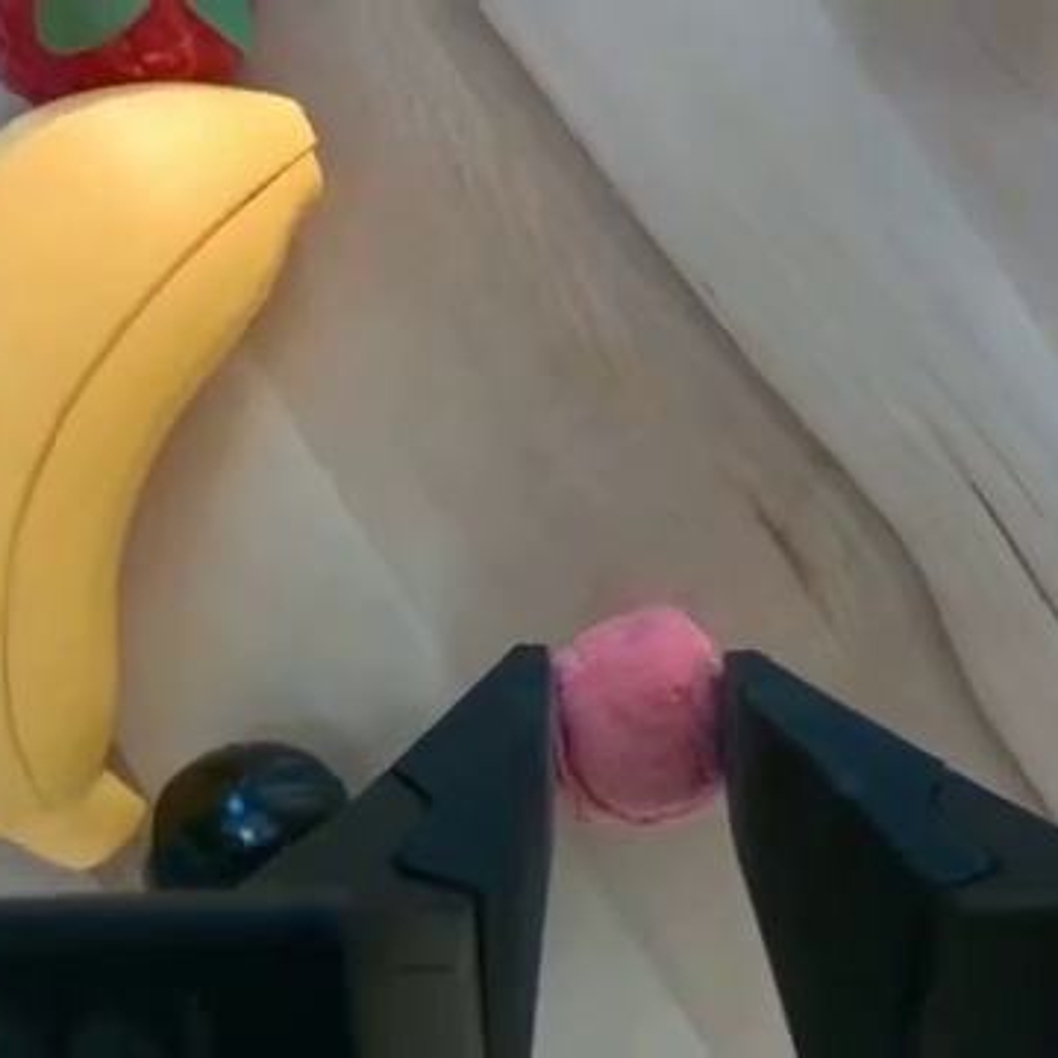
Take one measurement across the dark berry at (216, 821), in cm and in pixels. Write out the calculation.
Real span: about 2.3 cm
Opposite edges: (145, 873), (309, 755)
Apparent span = sqrt((309 - 145)^2 + (873 - 755)^2) = 202 px
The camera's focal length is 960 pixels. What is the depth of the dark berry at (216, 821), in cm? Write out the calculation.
Depth = focal length * real span / apparent span = 960 * 2.3 / 202 = 10.9 cm
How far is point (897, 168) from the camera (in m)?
0.124
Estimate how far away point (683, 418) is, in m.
0.125
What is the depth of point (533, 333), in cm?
12.6
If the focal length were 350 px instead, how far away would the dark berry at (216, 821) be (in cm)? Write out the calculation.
Depth = focal length * real span / apparent span = 350 * 2.3 / 202 = 4.0 cm
